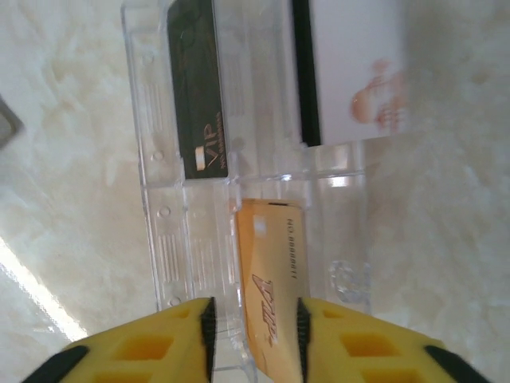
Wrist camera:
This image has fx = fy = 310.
1. What's the horizontal offset of the dark card at [195, 88] from the tool tip in this view in inches?
1.1 inches to the left
2. What's the horizontal offset of the white card at [351, 64] from the tool tip in this view in inches?
1.4 inches to the right
3. What's the horizontal offset of the gold credit card at [271, 271] from the tool tip in this view in inches?
0.3 inches to the right
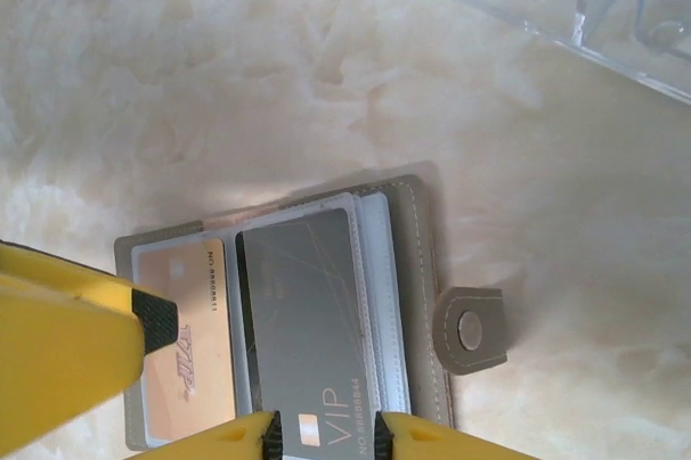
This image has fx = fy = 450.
4. What's the horizontal offset of the grey VIP card at [305, 329] from the tool tip in this view in inches?
0.3 inches to the left
